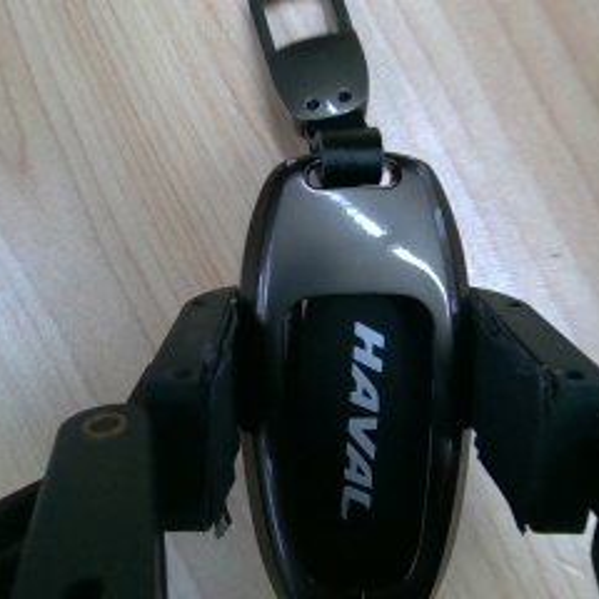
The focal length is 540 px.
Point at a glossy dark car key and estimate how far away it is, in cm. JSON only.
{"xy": [353, 275], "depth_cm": 8.6}
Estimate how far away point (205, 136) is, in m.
0.13
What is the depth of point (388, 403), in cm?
8.8
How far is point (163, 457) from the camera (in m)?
0.07
